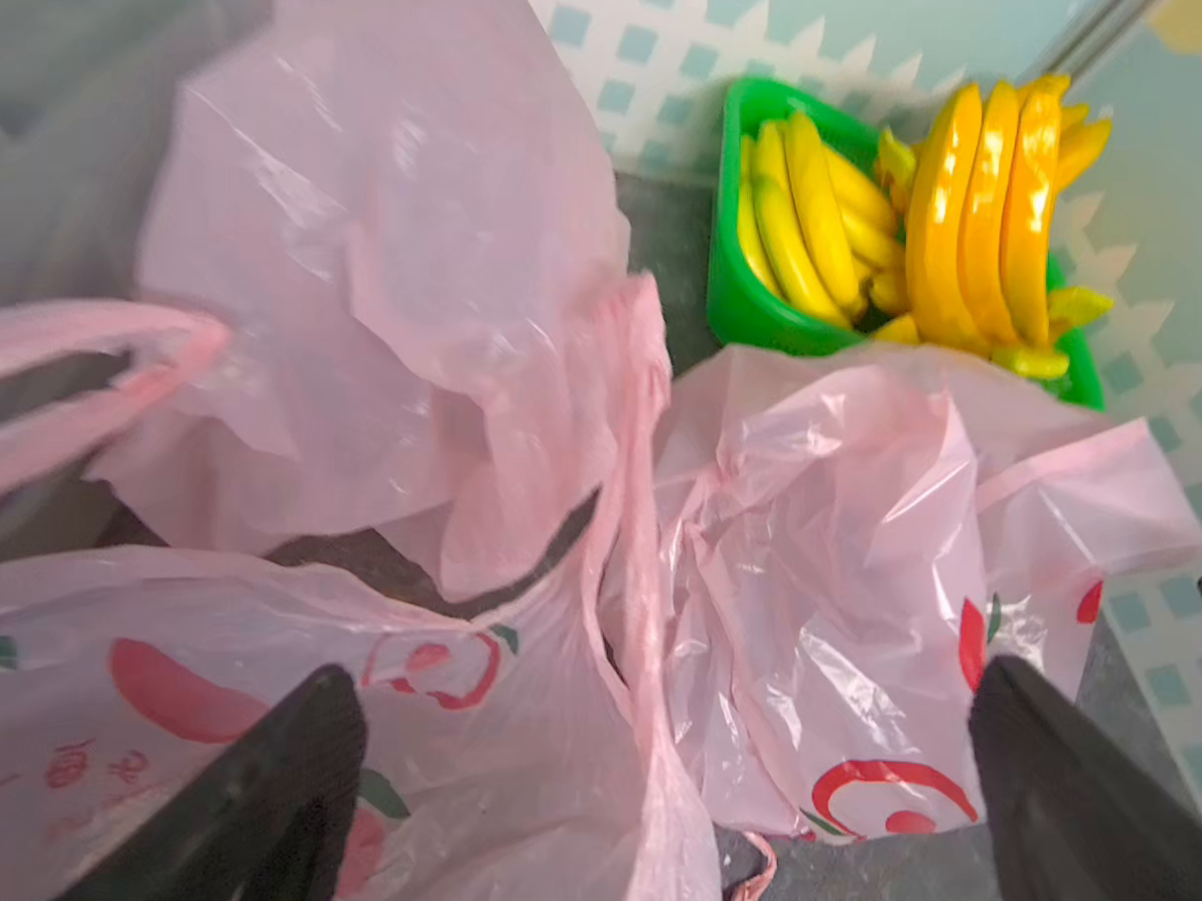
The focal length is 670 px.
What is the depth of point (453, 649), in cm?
27.5
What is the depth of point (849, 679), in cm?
28.9
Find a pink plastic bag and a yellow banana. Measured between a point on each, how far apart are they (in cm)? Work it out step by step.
Pink plastic bag: at (985, 523), depth ≈ 30.4 cm
Yellow banana: at (979, 249), depth ≈ 51.8 cm
Gap across the image ≈ 18.1 cm
Depth gap = 51.8 − 30.4 = 21.4 cm
Distance = √(gap across the image² + depth gap²) = √(18.1² + 21.4²) = 28.0 cm
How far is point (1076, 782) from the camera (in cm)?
7.4
